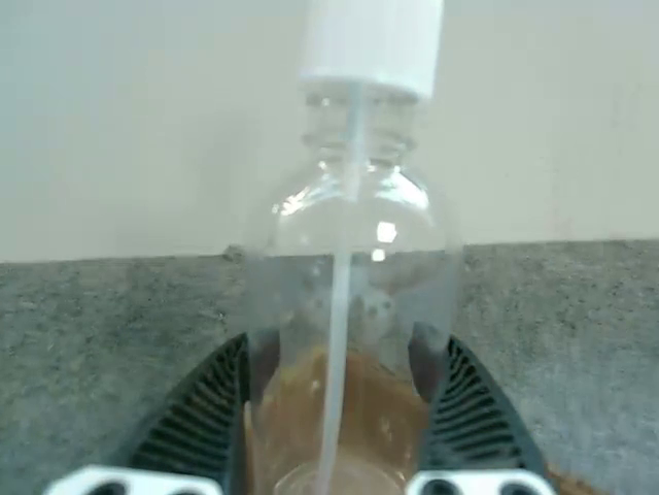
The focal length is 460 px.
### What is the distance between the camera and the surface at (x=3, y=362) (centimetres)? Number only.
21.7

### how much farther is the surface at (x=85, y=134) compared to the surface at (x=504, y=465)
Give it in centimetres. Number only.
16.1

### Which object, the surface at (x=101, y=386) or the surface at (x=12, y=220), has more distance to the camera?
surface at (x=12, y=220)

